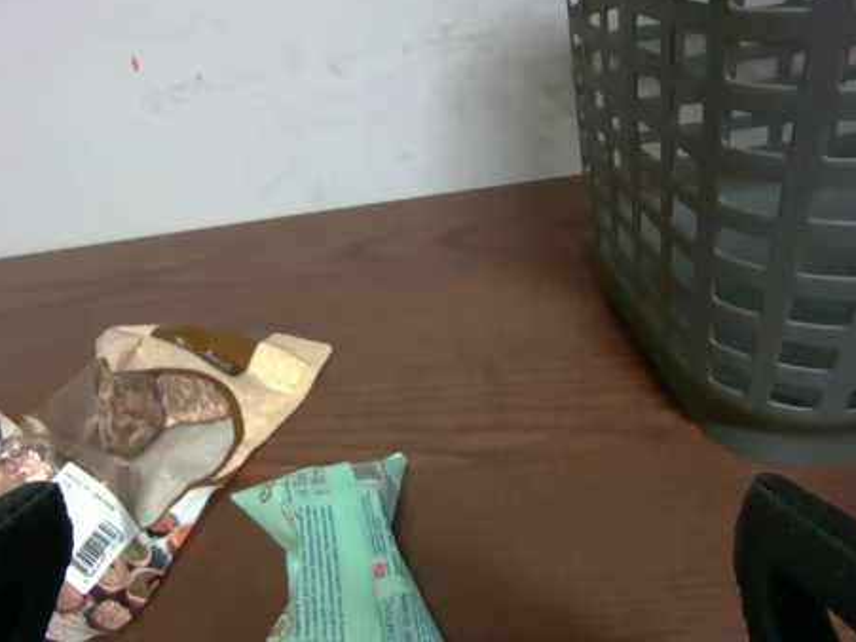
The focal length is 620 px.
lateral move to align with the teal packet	Left by 0.014 m
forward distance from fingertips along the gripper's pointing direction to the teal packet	0.117 m
